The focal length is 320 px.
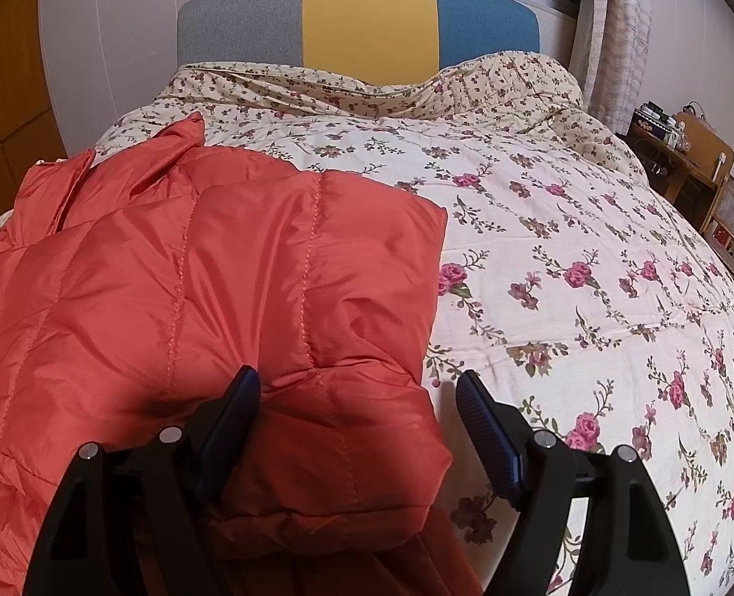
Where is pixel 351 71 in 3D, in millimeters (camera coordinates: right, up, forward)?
(-34, 601, 678)

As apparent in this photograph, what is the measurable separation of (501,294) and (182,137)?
0.26 metres

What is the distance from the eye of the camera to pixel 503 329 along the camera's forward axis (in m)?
0.15

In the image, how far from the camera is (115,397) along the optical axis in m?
0.08

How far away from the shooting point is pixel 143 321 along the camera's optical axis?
101mm

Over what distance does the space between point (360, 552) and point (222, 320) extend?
0.10 metres

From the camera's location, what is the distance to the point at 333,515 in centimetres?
7.0

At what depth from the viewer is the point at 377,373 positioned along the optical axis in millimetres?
104

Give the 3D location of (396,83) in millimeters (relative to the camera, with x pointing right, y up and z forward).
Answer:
(87, 581, 709)

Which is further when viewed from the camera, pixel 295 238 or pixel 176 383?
pixel 295 238

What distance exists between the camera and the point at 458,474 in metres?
0.10

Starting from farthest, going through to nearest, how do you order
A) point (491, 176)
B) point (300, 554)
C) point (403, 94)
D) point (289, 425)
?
point (403, 94) > point (491, 176) > point (289, 425) > point (300, 554)

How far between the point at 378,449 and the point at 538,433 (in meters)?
0.05

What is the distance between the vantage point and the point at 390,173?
239 millimetres

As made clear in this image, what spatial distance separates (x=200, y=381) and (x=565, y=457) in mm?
118

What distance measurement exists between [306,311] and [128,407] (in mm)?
77

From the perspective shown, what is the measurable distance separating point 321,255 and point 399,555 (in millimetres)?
112

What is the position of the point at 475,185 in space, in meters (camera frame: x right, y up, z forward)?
(0.090, 0.092, 0.237)

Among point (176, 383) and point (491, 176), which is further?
point (491, 176)

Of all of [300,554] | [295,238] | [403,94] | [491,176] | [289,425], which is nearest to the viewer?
[300,554]

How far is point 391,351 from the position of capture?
112 millimetres

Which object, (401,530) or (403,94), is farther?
(403,94)

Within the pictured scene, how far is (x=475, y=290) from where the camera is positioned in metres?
0.16
